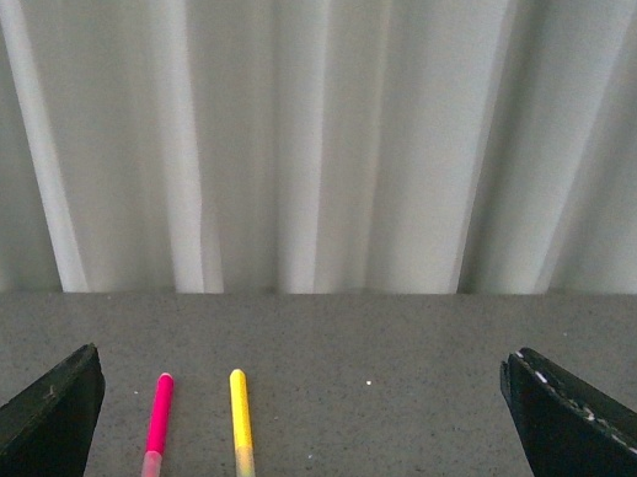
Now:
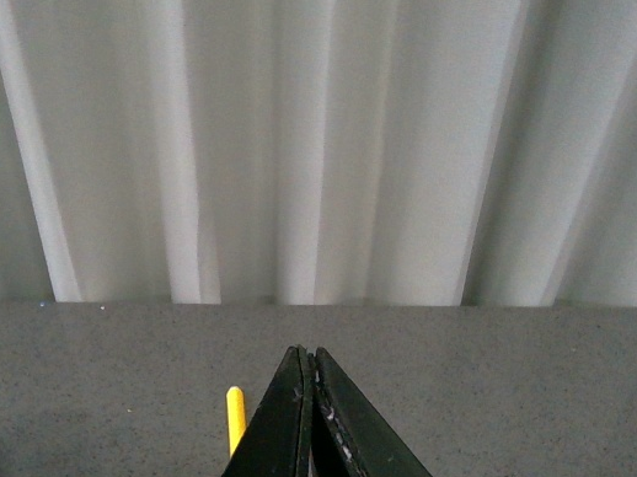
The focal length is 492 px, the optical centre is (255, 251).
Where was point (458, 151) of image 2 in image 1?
[451, 143]
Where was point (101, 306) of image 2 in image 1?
[107, 296]
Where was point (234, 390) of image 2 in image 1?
[237, 372]
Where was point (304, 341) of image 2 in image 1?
[304, 327]
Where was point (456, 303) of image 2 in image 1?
[452, 290]
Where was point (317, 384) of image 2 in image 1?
on the gripper
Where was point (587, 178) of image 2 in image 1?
[576, 168]
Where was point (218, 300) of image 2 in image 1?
[221, 290]
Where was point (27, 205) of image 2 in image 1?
[36, 199]
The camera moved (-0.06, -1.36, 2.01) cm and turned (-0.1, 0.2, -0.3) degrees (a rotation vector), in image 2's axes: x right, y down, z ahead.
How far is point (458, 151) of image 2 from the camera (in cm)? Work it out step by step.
Match in image 1: (451, 143)
Lens distortion: small
Corrected for the turn = (451, 143) rotated by (0.1, -0.2, 0.3) degrees = (450, 143)
Parallax in x = 450 - 458 = -8 px, too small to triangulate
Depth by eye ≈ 54.5 cm
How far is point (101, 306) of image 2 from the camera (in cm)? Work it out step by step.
Match in image 1: (107, 296)
Lens distortion: small
Corrected for the turn = (107, 296) rotated by (0.1, -0.2, 0.3) degrees = (105, 294)
Parallax in y = 294 - 306 = -12 px
Pixels from centre = 294 - 251 = 43 px
Depth = (focal length * move down - pixels from centre * move ahead) / parallax = (492 * (-1.36) - 43 * 2.01) / (-12) = (-669.12 - 86.43) / (-12) = -755.55 / (-12) = 63.0 cm
